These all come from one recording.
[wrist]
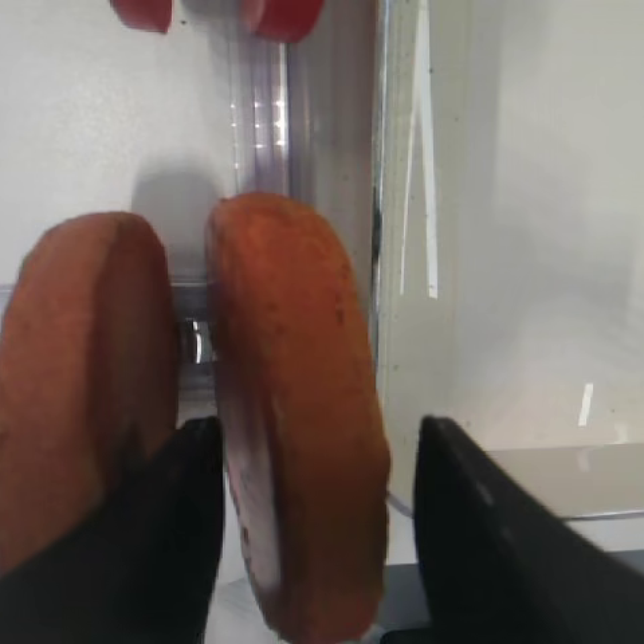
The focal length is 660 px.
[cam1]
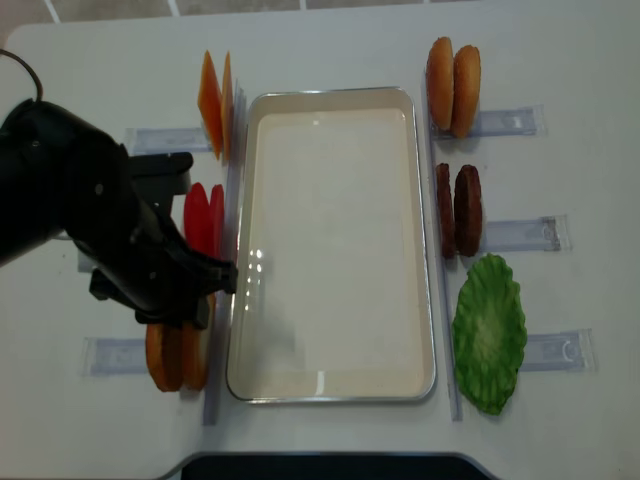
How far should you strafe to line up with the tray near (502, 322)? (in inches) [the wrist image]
Should be 2.2 in to the right.
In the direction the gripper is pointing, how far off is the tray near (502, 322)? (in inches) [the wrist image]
3.1 in forward.
